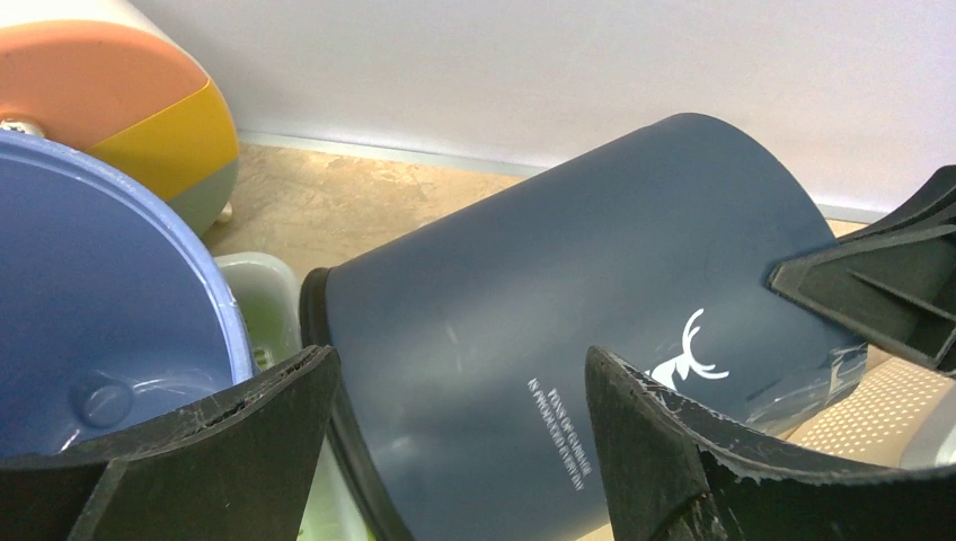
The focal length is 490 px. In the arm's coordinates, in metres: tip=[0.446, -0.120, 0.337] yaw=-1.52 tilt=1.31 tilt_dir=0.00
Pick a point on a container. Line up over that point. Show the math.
Container: at (563, 304)
Going straight down, the gripper lands at: (435, 402)
Error right in the image ≈ 0.055 m
Error up in the image ≈ 0.044 m
Image right, in the arm's axes = (cos(yaw), sin(yaw)) = (cos(-1.52), sin(-1.52)) = (0.051, -0.999)
Image up, in the arm's axes = (-sin(yaw), cos(yaw)) = (0.999, 0.051)
Move = error right · image right + error up · image up = 0.055 · (0.051, -0.999) + 0.044 · (0.999, 0.051) = (0.047, -0.053) m
Goal = tip + move = (0.446, -0.120) + (0.047, -0.053) = (0.493, -0.173) m
Distance to move = √(0.047² + (-0.053)²) = 0.071 m
Lined up before the move (within 0.02 m)? 0.071 ≥ 0.02, so no
